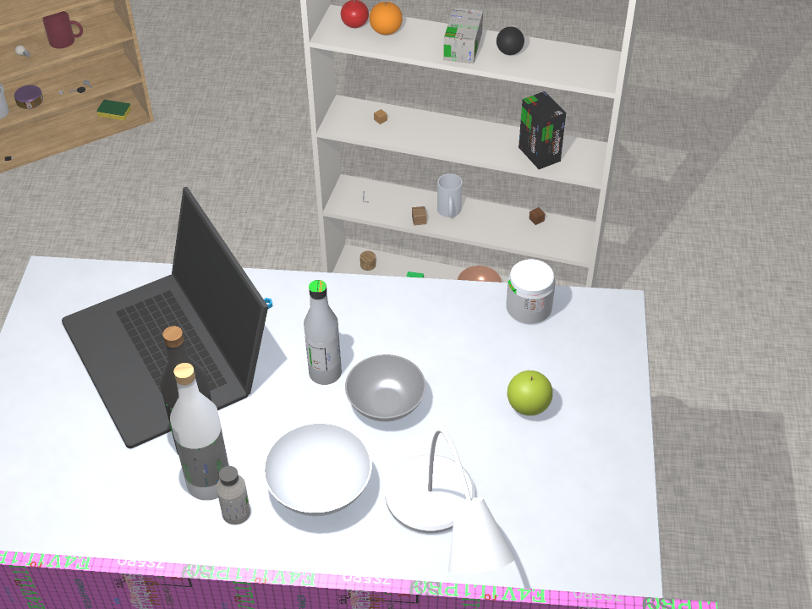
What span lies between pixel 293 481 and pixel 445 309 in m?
0.474

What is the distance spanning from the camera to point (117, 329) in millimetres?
2295

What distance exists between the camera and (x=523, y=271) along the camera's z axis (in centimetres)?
227.3

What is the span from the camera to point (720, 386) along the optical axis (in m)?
3.350

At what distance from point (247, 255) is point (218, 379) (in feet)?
4.981

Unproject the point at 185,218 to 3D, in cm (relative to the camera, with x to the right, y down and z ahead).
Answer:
(-40.9, -15.9, 227.6)

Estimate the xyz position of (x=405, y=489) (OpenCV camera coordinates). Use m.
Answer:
(-0.001, 0.309, 2.047)

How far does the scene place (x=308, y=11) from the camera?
2.909m

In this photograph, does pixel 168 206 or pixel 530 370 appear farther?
pixel 168 206

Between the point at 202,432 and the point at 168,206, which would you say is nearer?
the point at 202,432

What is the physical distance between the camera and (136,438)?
2.128 metres

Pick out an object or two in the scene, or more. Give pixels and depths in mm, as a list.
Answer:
- bottle (197, 436): 1921 mm
- laptop (186, 302): 2339 mm

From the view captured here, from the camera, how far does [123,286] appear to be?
2385 millimetres

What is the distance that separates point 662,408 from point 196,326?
1497 millimetres

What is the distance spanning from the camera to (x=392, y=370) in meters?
2.212

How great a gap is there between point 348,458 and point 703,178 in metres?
2.205

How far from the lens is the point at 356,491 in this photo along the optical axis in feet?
6.691

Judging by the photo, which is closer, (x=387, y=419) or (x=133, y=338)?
(x=387, y=419)
